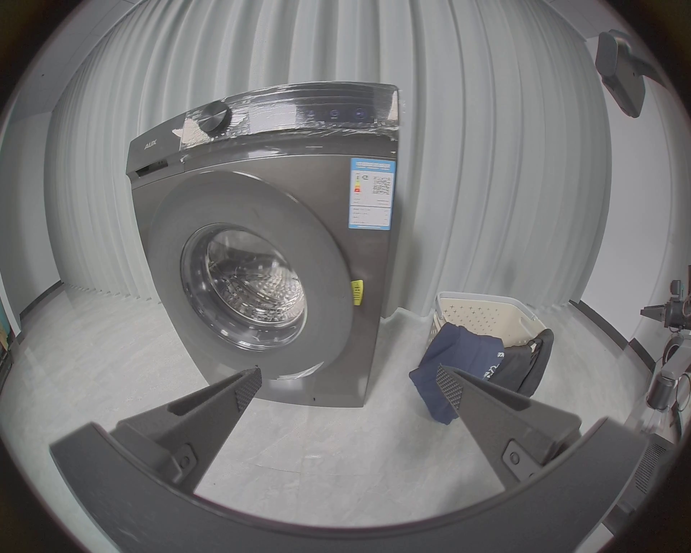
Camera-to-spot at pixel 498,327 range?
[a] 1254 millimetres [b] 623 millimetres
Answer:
b
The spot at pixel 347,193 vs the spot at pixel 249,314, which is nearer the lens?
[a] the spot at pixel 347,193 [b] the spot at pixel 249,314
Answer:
a
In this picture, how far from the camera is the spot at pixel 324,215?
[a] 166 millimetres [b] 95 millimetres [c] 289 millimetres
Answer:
c
